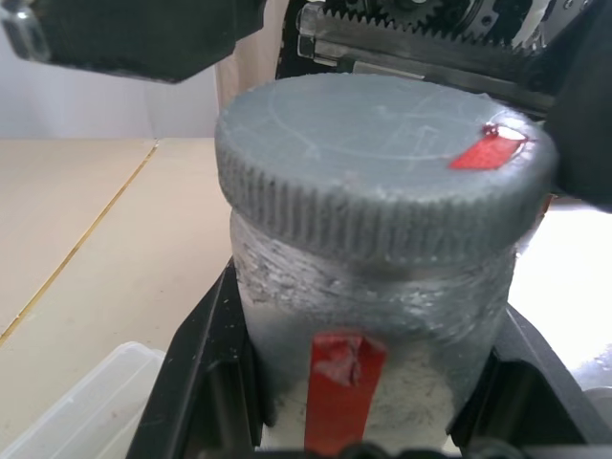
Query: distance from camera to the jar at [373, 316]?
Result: 5.3 cm.
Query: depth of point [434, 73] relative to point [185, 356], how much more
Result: 2.2 cm.
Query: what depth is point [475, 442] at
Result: 6.6 cm.
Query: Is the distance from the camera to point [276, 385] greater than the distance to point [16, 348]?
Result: No.
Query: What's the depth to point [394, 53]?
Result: 8.4 cm.
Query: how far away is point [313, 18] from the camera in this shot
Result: 9.5 cm.
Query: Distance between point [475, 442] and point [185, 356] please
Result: 5.3 cm.
